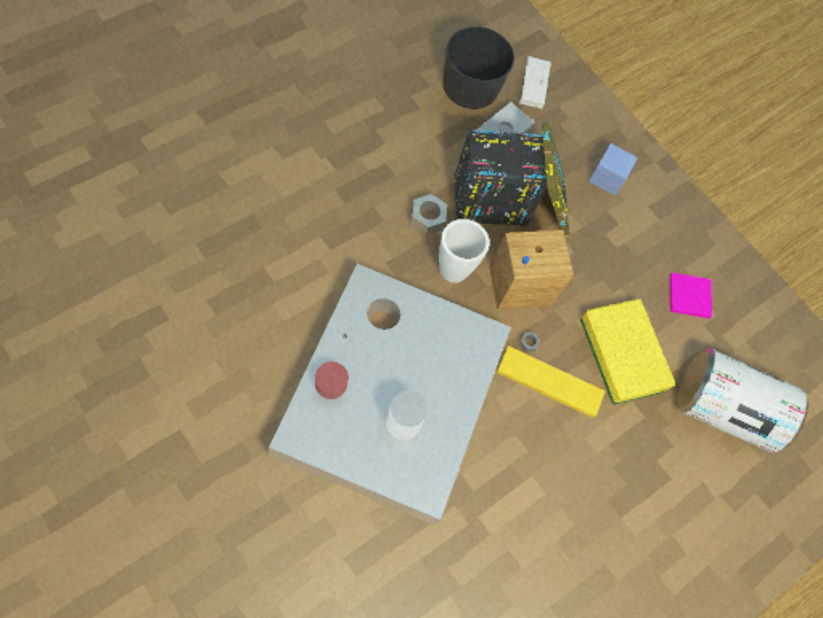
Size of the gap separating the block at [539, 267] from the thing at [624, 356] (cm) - 4 cm
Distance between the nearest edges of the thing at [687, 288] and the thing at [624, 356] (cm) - 4 cm
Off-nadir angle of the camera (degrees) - 25 degrees
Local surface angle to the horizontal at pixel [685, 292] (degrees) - 0 degrees
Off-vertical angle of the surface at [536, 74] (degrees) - 89 degrees
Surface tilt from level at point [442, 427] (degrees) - 0 degrees
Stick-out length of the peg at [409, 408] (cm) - 5 cm
